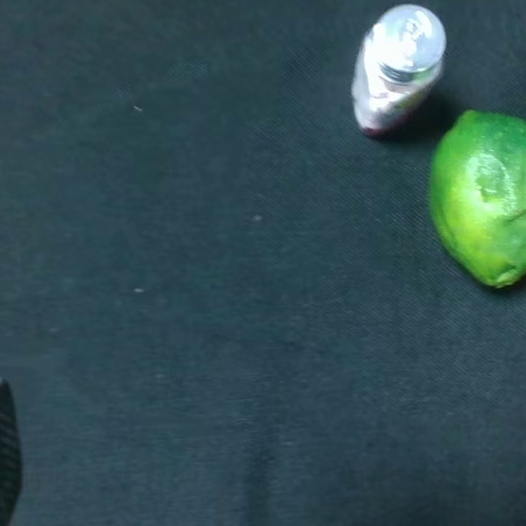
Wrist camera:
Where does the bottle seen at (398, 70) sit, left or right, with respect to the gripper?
Pretty sure it's right.

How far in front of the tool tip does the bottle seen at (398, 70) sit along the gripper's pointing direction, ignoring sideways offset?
Close to 0.206 m.

